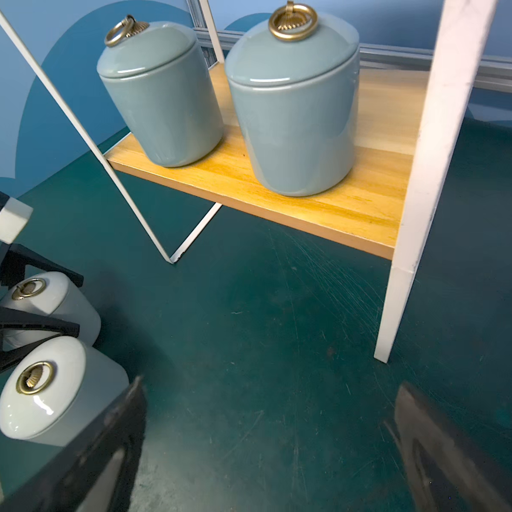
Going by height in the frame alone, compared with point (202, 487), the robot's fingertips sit higher.
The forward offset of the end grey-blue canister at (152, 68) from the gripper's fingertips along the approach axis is 160 mm.
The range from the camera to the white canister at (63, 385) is 238 mm.
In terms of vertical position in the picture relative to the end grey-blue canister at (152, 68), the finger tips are further down.
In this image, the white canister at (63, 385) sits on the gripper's left.
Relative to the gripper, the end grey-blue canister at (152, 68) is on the left.
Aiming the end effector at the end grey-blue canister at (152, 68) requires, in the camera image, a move up.
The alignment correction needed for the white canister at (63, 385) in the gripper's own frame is 167 mm left and 118 mm down.
